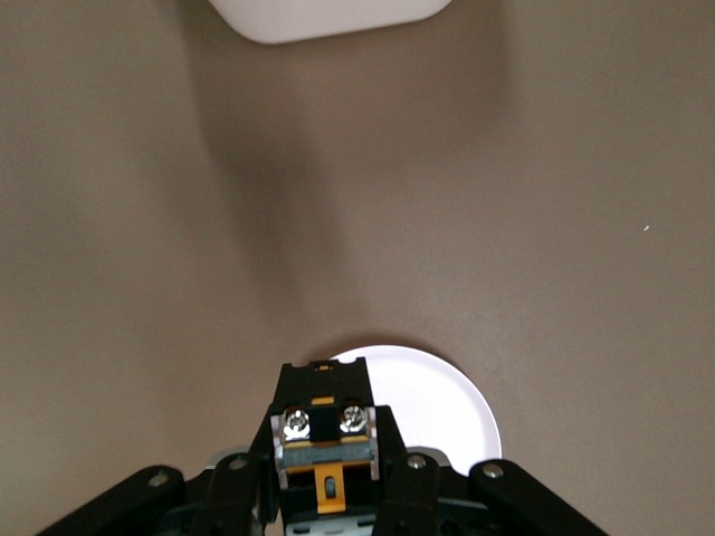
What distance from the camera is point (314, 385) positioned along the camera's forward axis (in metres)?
0.135

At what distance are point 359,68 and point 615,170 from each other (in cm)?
22.3

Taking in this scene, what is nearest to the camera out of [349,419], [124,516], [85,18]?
[124,516]

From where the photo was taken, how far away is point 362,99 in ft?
1.144

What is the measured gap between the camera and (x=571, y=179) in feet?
1.145

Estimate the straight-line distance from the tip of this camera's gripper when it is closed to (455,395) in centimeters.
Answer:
20.9

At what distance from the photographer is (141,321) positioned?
36.1 cm

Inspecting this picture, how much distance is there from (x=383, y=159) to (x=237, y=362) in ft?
0.680

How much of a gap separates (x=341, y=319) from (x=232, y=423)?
128 millimetres

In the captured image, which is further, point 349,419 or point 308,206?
point 308,206

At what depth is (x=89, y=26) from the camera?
34.8 centimetres

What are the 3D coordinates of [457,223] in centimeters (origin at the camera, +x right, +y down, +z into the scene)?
(7.9, -3.7, 35.2)

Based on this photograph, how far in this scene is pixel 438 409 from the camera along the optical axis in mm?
351

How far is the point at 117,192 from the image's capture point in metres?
0.356

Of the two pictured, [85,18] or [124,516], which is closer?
[124,516]

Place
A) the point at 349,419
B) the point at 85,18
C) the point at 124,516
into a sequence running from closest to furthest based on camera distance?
the point at 124,516 → the point at 349,419 → the point at 85,18

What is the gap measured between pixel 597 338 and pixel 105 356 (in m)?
0.412

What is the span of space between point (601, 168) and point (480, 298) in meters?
0.144

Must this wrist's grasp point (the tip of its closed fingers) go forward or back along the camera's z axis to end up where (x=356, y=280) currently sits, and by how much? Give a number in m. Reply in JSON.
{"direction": "forward", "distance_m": 0.192}

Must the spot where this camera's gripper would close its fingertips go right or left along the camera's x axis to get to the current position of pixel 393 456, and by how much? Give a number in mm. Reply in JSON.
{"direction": "right", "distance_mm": 20}

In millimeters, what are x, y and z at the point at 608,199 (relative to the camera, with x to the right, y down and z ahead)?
(202, -57, 349)

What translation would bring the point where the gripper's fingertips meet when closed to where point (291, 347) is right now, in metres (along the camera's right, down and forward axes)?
(-0.047, 0.005, 0.196)

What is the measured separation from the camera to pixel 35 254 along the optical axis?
359 millimetres

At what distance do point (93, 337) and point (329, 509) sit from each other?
1.086ft

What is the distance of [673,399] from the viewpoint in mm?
356

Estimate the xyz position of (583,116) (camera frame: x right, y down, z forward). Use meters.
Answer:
(0.180, -0.124, 0.346)

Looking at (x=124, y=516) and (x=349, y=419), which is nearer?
(x=124, y=516)
